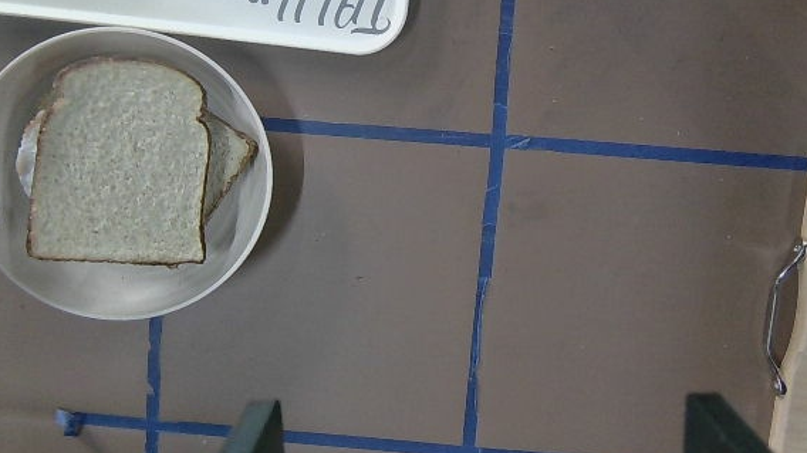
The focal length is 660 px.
1. fingertips—the plate at 242,230 distance (cm)?
35.1
